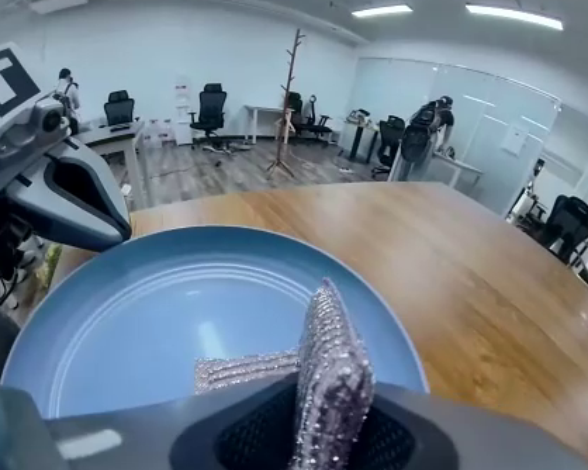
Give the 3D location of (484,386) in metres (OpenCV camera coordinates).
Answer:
(0.151, 0.115, 0.102)

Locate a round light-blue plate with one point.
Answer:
(172,311)

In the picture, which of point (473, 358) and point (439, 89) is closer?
point (473, 358)

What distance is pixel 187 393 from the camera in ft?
0.33

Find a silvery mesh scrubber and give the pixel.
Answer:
(325,390)

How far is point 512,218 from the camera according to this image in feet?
10.06

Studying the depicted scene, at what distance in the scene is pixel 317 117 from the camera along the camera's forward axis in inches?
185.22

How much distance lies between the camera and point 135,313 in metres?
0.14

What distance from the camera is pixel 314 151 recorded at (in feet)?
14.12

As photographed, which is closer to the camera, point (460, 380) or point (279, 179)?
point (460, 380)

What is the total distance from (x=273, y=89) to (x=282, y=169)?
2.35 meters

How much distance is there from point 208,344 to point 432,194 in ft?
1.99

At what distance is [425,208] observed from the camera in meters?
0.40

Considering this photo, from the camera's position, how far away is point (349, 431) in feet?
0.17

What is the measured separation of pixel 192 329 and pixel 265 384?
0.08m

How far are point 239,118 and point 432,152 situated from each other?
3587mm

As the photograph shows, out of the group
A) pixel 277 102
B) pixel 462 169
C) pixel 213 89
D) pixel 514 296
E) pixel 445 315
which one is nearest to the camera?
pixel 445 315

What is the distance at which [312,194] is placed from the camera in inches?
14.41

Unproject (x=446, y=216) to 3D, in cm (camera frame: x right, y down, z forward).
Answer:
(32.3, -5.2, 39.3)
